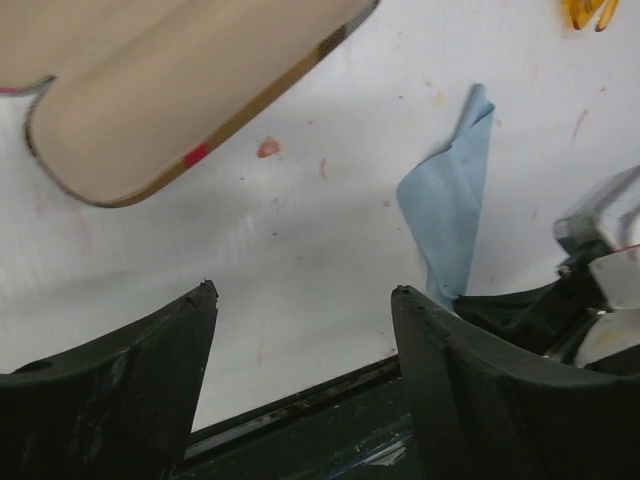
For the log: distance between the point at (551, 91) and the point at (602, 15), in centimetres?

They're about 5.3 centimetres apart.

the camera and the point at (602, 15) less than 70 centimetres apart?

yes

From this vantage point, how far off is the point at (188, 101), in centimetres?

The camera is 18.0 centimetres from the point at (188, 101).

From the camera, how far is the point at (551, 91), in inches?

11.5 inches, roughly.

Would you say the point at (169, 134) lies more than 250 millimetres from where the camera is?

no

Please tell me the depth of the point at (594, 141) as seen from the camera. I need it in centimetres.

It's 33.6 centimetres away.

